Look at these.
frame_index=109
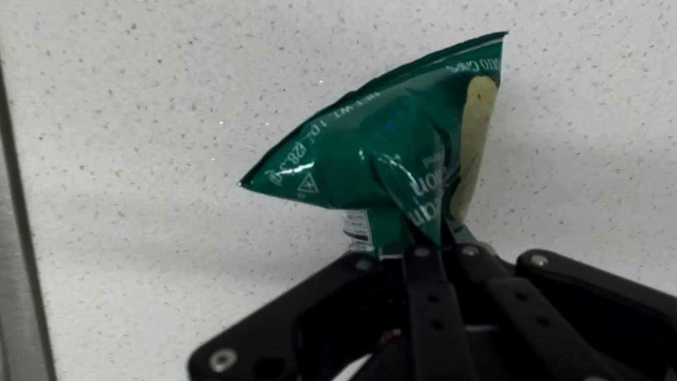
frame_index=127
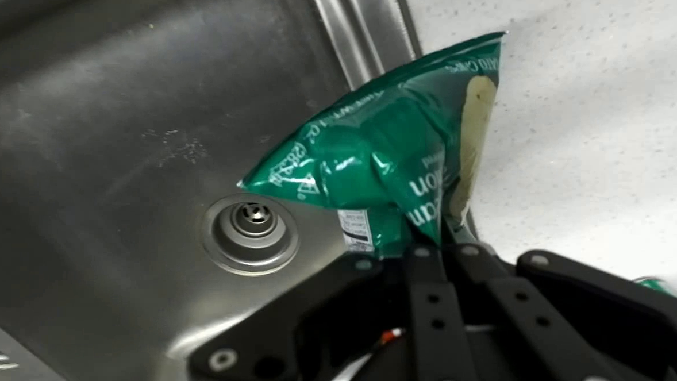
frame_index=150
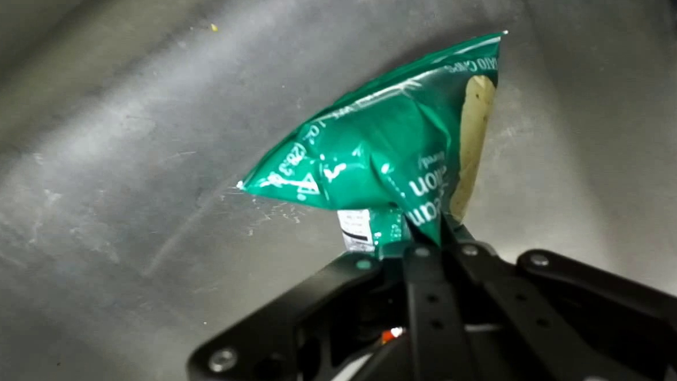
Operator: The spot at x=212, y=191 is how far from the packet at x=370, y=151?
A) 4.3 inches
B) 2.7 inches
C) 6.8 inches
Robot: C
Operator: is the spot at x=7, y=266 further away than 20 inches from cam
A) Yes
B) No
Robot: B
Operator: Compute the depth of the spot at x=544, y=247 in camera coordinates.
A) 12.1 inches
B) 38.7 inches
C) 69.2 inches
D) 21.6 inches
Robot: A
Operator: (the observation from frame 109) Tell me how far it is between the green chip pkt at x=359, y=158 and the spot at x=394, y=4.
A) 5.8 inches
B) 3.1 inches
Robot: A
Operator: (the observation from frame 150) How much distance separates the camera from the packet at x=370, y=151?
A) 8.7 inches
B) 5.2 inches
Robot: B
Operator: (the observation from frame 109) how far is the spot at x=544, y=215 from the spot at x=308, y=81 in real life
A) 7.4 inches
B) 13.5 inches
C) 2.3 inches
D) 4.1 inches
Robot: A
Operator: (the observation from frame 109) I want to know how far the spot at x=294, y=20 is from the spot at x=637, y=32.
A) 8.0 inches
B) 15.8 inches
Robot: A
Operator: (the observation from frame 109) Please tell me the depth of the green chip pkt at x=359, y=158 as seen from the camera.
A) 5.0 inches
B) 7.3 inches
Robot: A
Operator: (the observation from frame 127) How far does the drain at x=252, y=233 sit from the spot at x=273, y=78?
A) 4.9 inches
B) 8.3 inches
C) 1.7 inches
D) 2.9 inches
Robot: B
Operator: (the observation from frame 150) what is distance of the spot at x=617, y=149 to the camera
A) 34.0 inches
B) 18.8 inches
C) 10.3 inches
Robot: C
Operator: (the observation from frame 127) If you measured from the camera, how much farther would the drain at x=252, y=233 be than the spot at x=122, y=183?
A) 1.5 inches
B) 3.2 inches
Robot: B
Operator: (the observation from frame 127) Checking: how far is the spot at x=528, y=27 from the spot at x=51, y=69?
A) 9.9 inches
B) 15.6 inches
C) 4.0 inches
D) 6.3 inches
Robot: B
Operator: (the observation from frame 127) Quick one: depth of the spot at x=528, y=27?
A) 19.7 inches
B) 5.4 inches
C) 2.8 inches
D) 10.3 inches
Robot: D
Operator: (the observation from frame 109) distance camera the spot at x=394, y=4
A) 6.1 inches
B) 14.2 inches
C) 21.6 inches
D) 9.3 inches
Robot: D
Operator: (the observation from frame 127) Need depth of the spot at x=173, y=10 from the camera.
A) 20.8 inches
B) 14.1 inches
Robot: B
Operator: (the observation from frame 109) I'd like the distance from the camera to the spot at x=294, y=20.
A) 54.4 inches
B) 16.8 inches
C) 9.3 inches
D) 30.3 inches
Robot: C
